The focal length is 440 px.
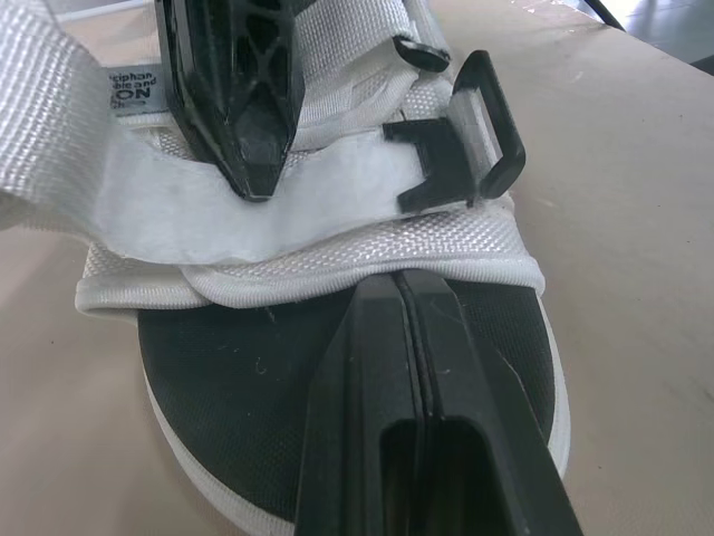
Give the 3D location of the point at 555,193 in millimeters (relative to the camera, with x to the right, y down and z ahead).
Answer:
(66, -26, 149)

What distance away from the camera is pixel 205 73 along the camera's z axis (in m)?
0.092

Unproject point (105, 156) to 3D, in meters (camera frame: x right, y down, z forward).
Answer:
(-0.051, -0.023, 0.088)

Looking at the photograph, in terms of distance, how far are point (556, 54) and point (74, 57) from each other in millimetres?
230

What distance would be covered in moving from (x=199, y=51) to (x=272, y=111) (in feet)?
0.062

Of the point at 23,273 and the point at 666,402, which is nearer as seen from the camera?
the point at 666,402

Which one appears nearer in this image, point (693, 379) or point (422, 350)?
point (422, 350)

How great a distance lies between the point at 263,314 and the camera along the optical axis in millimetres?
100

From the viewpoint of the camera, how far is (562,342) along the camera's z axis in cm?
10.6

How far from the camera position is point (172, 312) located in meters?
0.105

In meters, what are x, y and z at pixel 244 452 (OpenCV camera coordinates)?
(-0.023, 0.036, 0.087)

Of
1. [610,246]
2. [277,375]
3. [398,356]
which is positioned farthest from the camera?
[610,246]

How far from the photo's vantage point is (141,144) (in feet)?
0.329

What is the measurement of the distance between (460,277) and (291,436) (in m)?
0.048

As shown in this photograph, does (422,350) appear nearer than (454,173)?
Yes

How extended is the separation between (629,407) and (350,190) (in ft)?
0.257

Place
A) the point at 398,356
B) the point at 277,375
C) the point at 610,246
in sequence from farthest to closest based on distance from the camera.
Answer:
the point at 610,246
the point at 277,375
the point at 398,356

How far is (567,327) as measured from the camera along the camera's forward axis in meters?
0.108

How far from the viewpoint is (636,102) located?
0.609 ft

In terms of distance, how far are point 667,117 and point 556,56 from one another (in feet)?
0.240

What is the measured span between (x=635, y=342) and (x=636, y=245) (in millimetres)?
37

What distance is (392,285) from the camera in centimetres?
8.1

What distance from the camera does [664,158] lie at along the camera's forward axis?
6.22 inches
